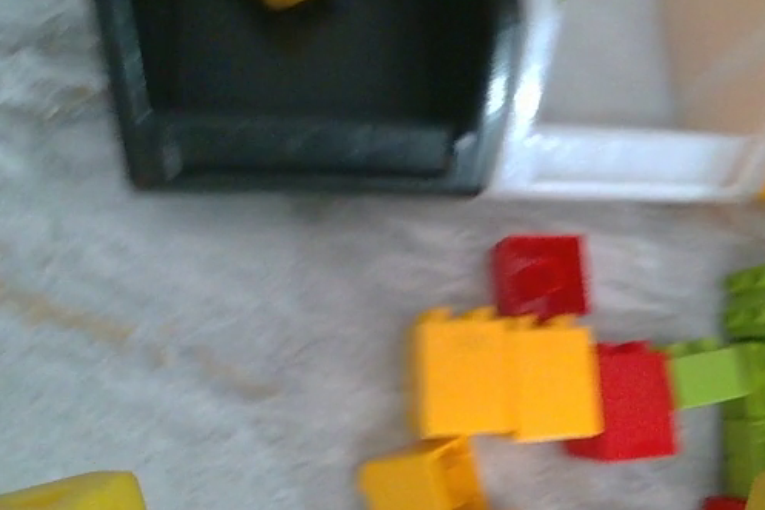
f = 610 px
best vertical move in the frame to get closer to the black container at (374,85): up
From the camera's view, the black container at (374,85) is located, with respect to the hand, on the left.
